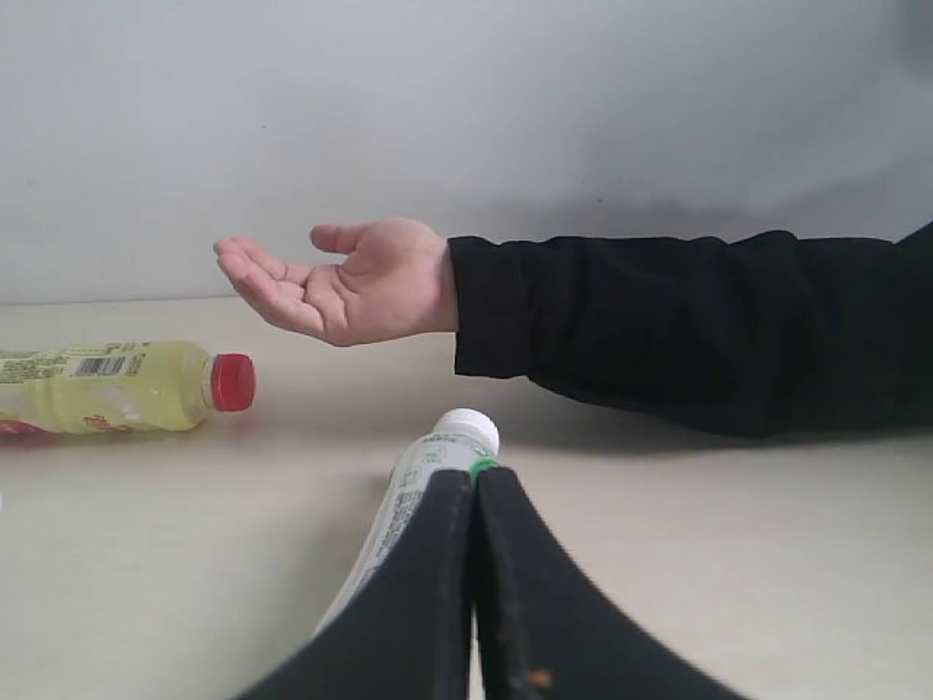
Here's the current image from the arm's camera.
which way from the red cap at (x=235, y=372) are the jaws in the image, right or left?
Options: left | right
right
Keeping the gripper fixed, which way in the image must the yellow bottle at (x=124, y=387) be moved to line up with it: left or right?
Options: right | left
right
